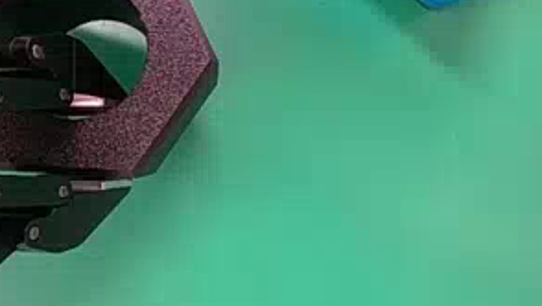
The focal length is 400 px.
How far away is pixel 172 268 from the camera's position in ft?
0.746

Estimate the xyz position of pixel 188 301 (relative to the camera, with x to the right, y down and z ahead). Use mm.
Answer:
(-46, 84, 231)

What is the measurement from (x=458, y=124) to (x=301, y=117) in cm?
15.1

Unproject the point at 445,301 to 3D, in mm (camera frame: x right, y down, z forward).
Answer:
(141, 120, 317)

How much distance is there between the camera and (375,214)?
0.289 meters

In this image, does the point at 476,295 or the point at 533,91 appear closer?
the point at 476,295

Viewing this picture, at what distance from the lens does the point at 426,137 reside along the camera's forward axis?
0.312 m

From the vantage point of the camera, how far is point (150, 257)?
0.223 metres

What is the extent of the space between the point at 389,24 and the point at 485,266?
0.222m

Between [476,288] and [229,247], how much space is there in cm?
22.7

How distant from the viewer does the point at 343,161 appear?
0.278 m

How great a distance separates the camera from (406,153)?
30.3 centimetres

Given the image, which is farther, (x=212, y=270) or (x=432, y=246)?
(x=432, y=246)

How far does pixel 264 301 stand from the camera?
0.250 metres

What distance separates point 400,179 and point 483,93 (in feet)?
0.405

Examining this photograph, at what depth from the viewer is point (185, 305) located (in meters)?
0.230

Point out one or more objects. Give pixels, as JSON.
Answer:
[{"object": "nut", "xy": [179, 58]}]

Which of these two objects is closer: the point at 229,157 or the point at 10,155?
the point at 10,155
